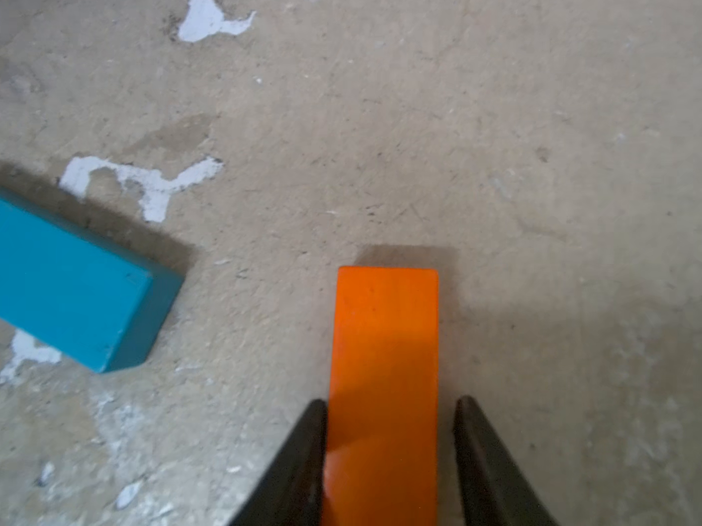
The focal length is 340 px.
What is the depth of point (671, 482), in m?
0.09
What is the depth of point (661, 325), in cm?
10.0
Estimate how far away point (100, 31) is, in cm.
13.8
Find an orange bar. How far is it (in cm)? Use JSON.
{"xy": [382, 398], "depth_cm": 8.5}
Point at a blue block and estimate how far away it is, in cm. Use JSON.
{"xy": [57, 280], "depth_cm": 10.0}
